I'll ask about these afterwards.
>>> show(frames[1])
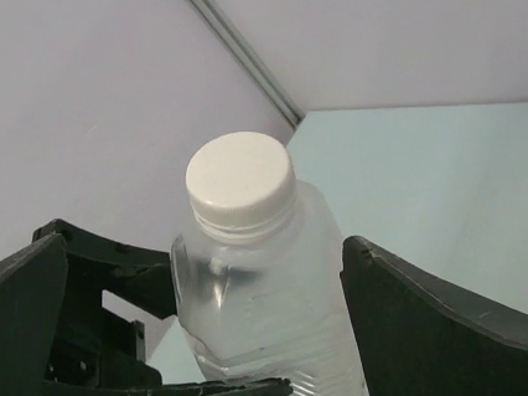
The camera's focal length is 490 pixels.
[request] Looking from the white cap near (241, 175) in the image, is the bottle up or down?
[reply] Down.
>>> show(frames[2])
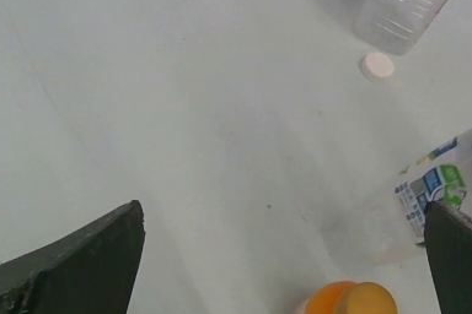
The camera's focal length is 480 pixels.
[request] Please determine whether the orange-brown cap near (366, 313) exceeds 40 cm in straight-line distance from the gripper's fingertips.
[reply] No.
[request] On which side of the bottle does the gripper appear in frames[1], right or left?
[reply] Left.
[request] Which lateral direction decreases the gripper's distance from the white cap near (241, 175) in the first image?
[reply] Right.
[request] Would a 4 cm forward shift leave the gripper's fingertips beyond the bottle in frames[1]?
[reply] Yes.
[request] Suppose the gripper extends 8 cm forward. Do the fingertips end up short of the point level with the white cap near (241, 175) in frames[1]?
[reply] No.
